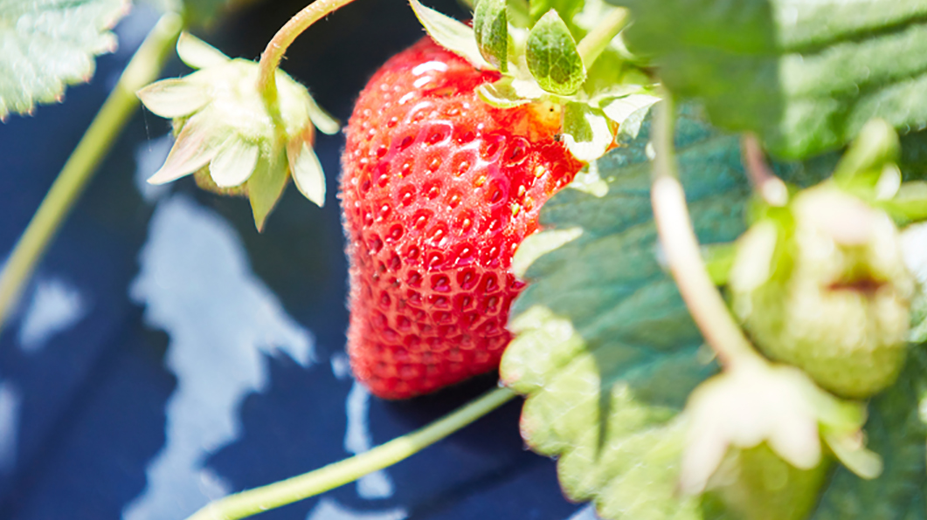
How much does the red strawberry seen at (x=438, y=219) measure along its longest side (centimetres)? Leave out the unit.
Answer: 3.9
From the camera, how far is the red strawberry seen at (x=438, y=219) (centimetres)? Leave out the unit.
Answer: 12.7
